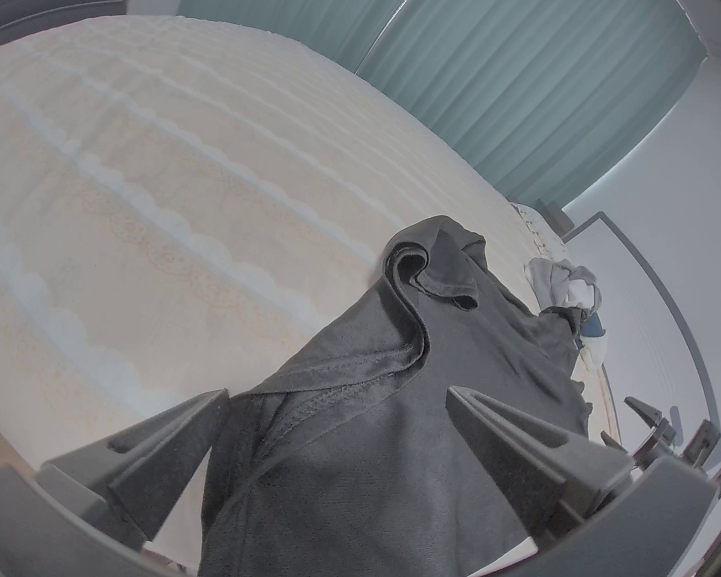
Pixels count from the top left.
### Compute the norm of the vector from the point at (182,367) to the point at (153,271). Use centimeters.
4.9 cm

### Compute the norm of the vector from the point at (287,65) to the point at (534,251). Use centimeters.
104.6 cm

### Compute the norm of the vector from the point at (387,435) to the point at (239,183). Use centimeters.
18.5 cm

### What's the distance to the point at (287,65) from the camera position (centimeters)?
39.5 cm

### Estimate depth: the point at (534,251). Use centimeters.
84.6 cm

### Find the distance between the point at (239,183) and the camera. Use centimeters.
14.7 cm

